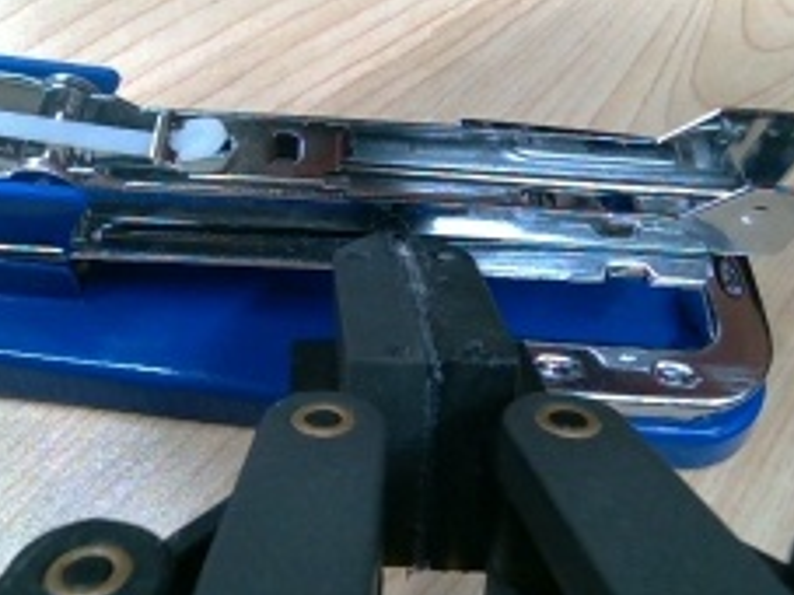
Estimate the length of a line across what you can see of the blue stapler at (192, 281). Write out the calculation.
Real size ~ 4.3 cm
Edges: (181, 414), (207, 114)
Apparent size = sqrt((207 - 181)**2 + (414 - 114)**2) = 301 px
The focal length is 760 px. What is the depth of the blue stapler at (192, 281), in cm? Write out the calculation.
Distance from the camera = focal length * real size / apparent size = 760 * 4.3 / 301 = 10.9 cm
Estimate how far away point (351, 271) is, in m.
0.086
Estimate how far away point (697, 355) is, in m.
0.113
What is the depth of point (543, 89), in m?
0.167
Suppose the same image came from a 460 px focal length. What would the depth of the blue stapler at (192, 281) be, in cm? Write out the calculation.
Distance from the camera = focal length * real size / apparent size = 460 * 4.3 / 301 = 6.6 cm
